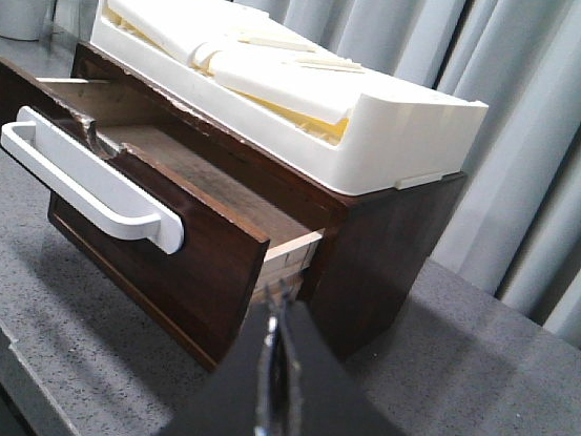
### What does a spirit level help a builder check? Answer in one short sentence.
It helps check whether a surface is level or upright.

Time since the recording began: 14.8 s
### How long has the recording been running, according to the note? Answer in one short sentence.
The recording has been running for 14.8 s.

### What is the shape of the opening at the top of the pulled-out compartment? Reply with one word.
Rectangular

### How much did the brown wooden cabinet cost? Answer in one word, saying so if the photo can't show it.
Unknown

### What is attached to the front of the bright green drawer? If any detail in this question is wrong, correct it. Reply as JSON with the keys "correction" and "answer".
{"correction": "The drawer is dark brown, not bright green.", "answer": "a white handle"}

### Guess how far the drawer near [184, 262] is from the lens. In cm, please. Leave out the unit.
35.3

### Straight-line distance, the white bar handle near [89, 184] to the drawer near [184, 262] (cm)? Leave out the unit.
9.9

